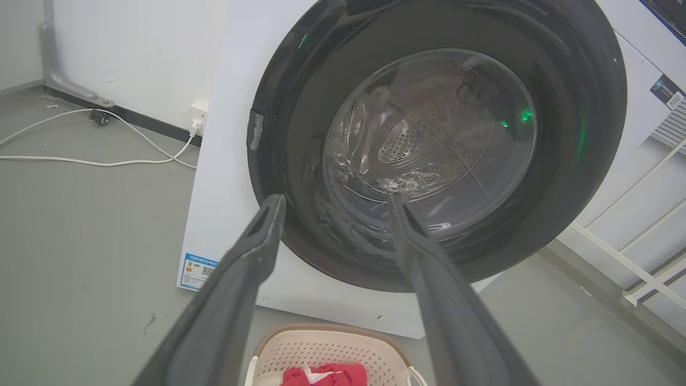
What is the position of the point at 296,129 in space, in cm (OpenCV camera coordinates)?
(-5.9, -7.2, 34.5)

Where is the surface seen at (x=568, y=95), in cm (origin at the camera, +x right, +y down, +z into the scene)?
(29.2, -11.5, 32.5)

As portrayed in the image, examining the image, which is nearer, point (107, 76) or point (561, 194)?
point (561, 194)

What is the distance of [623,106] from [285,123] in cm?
42.6

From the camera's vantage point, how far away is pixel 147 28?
2.609 ft

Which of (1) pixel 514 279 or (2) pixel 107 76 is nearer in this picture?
(2) pixel 107 76

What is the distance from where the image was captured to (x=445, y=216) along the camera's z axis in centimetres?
47.8

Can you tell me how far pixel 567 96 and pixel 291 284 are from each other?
0.56 meters

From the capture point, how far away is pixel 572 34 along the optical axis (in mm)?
289

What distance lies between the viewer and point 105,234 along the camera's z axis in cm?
60.9

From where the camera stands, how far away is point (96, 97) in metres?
0.89

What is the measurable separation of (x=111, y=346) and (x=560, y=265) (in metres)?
1.90

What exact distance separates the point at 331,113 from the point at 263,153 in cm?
10.4

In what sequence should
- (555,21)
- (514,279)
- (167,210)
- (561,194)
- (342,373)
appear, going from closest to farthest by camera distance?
(555,21) < (561,194) < (342,373) < (167,210) < (514,279)

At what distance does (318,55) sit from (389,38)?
8.5 centimetres

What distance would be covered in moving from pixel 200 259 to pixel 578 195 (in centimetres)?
65.6

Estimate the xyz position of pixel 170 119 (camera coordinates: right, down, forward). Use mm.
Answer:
(-640, -243, 973)

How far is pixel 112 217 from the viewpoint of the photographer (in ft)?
2.13

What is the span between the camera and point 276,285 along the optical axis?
21.68 inches

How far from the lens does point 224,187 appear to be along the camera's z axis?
41.6cm

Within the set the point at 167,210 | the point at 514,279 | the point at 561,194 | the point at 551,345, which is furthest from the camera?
the point at 514,279

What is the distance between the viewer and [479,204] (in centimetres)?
44.7

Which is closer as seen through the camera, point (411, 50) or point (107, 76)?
point (411, 50)
